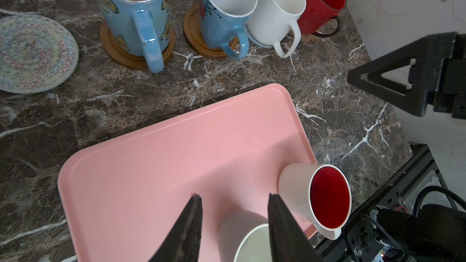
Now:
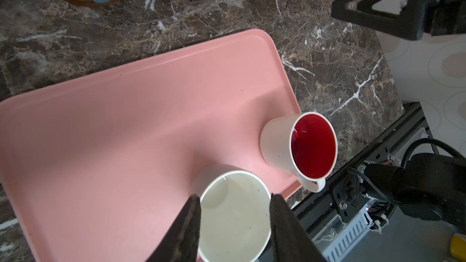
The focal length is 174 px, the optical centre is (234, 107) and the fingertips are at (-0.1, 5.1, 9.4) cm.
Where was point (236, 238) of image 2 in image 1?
out of view
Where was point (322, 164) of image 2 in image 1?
[338, 214]
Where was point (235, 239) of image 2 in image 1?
out of view
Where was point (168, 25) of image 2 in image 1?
[201, 82]
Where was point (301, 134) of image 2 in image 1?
[317, 184]
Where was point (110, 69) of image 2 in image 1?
[156, 123]
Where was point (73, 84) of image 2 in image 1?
[126, 136]
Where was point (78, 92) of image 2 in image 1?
[129, 143]
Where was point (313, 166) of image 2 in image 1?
[329, 215]
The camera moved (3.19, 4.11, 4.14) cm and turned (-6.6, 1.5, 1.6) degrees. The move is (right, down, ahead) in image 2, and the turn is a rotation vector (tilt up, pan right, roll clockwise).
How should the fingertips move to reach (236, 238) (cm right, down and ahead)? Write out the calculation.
Match in image 1: out of view, so can't triangulate
Estimated depth ≈ 18.8 cm
Right of the camera ≈ 0.1 cm
Down from the camera ≈ 13.3 cm
From the fingertips = (right, down, depth) − fingertips = (0.1, 13.3, 18.8) − (-0.1, 5.1, 9.4) = (0.2, 8.2, 9.4) cm
Would the fingertips close on that exact spot? no
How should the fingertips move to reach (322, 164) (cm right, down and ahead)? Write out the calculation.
Match in image 1: (338, 214)
Lens distortion: small, but non-square pixels can throw off triangulation
Estimated depth ≈ 25.0 cm
Right of the camera ≈ 12.7 cm
Down from the camera ≈ 7.6 cm
From the fingertips = (right, down, depth) − fingertips = (12.7, 7.6, 25.0) − (-0.1, 5.1, 9.4) = (12.8, 2.5, 15.6) cm
Would the fingertips close on that exact spot? no
